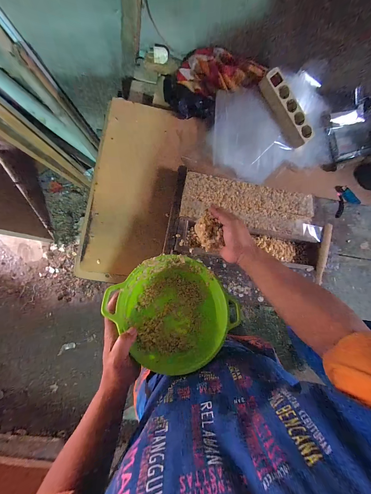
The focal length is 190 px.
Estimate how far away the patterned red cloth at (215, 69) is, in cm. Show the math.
Edges: (186, 55), (257, 84)
Real size ≈ 23.2 cm
Size in the image = √((257 - 186)² + (84 - 55)²) = 77 px
Distance = focal length · real size / size in the image = 190 · 23.2 / 77 = 57.2 cm
